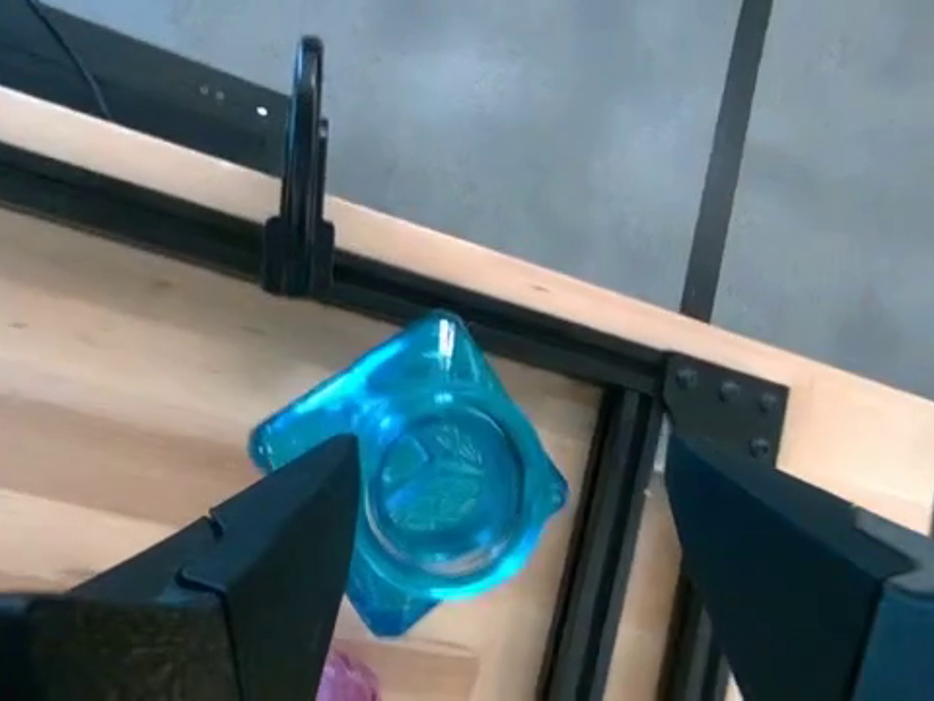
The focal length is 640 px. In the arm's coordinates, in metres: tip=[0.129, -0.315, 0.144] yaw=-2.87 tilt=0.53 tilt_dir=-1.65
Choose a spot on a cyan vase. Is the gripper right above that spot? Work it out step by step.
Cyan vase: pixel (415, 478)
Spot straight below the gripper: (481, 454)
Offset right in the image ~ -0.014 m
Offset up in the image ~ -0.004 m
Image right, in the arm's axes = (cos(yaw), sin(yaw)) = (cos(-2.87), sin(-2.87)) = (-0.963, -0.268)
Image up, in the arm's axes = (-sin(yaw), cos(yaw)) = (0.268, -0.963)
Move = offset right * image right + offset up * image up = -0.014 * (-0.963, -0.268) + (-0.004) * (0.268, -0.963) = (0.012, 0.008) m
New position = tip + move = (0.129, -0.315) + (0.012, 0.008) = (0.141, -0.307) m
Distance to move = sqrt(0.012**2 + 0.008**2) = 0.014 m
Lined up (within 0.02 m)? 0.014 < 0.02, so yes
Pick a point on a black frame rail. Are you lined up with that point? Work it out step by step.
Black frame rail: pixel (600, 351)
Spot straight below the gripper: (481, 454)
Offset right in the image ~ 0.079 m
Offset up in the image ~ 0.039 m
Image right, in the arm's axes = (cos(yaw), sin(yaw)) = (cos(-2.87), sin(-2.87)) = (-0.963, -0.268)
Image up, in the arm's axes = (-sin(yaw), cos(yaw)) = (0.268, -0.963)
Move = offset right * image right + offset up * image up = 0.079 * (-0.963, -0.268) + 0.039 * (0.268, -0.963) = (-0.066, -0.059) m
New position = tip + move = (0.129, -0.315) + (-0.066, -0.059) = (0.063, -0.374) m
Distance to move = sqrt((-0.066)**2 + (-0.059)**2) = 0.089 m
Lined up (within 0.02 m)? 0.089 >= 0.02, so no
